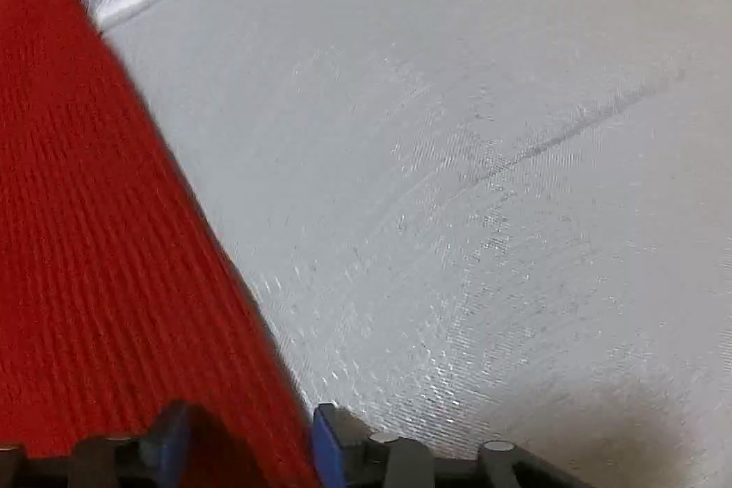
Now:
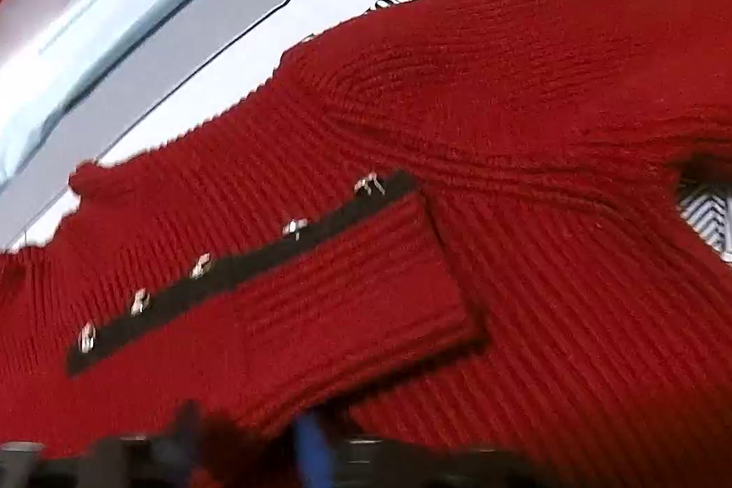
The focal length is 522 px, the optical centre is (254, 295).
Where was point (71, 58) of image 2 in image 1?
out of view
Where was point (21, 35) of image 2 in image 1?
out of view
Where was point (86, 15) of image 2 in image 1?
out of view
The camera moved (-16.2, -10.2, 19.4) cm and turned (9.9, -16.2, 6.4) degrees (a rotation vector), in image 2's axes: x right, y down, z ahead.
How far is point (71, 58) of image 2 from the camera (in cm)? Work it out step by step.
Same point in image 1: out of view, so can't triangulate
Depth by eye ≈ 43.8 cm
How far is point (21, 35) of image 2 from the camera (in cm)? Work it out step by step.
Same point in image 1: out of view, so can't triangulate
Depth by eye ≈ 49.4 cm
